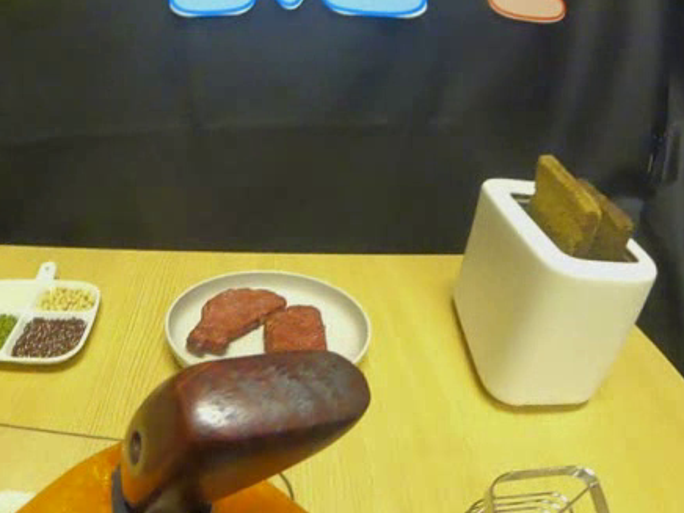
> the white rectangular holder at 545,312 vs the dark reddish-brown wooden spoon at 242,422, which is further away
The white rectangular holder
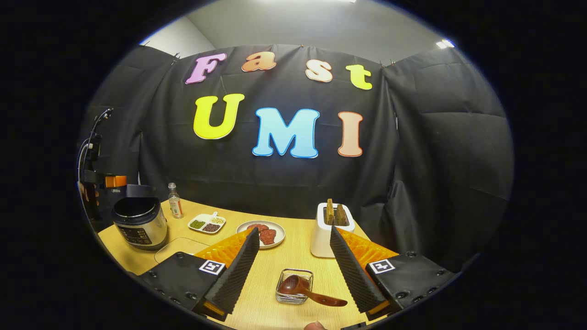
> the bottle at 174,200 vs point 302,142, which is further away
Point 302,142
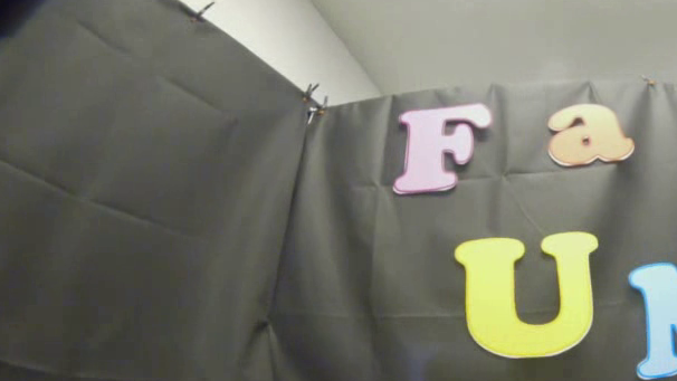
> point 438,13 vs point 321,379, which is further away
Point 438,13
